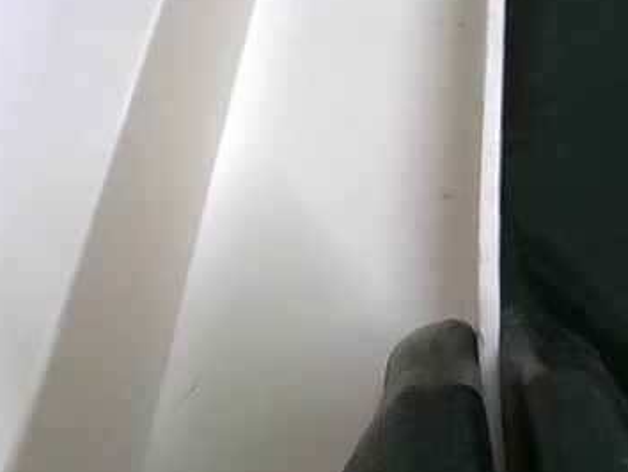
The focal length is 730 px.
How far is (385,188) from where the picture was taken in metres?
0.152

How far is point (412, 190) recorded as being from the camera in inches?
5.88

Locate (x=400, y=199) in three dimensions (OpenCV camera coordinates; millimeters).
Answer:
(18, -7, 149)

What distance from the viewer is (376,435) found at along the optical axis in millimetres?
68

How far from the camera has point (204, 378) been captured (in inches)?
5.40

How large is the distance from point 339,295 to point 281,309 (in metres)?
0.012

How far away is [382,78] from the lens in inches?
6.72

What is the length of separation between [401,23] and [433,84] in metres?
0.024

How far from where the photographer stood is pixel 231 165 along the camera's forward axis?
16.5 centimetres

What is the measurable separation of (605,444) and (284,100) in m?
0.130

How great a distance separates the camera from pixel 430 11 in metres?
0.177

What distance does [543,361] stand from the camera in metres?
0.071

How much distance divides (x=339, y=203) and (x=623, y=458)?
0.335ft

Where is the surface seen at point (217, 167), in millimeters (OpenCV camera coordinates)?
(-21, -15, 165)

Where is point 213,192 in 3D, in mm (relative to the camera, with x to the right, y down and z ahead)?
(-21, -9, 161)

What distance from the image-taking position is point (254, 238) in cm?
15.3

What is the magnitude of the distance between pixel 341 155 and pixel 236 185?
2.4cm

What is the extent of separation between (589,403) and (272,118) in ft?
0.399
